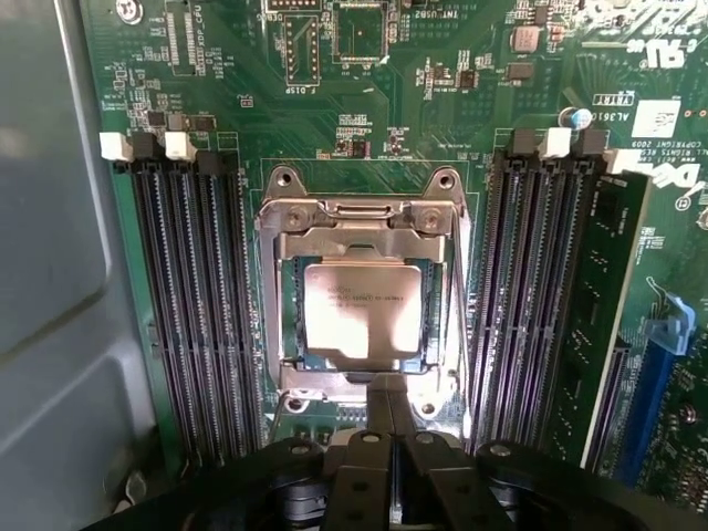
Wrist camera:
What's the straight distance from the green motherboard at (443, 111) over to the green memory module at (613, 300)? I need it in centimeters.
Approx. 8.0 cm.
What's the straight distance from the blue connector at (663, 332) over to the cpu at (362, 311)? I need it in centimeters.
Approx. 11.1 cm.
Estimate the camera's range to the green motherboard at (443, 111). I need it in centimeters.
Approx. 14.3 cm.
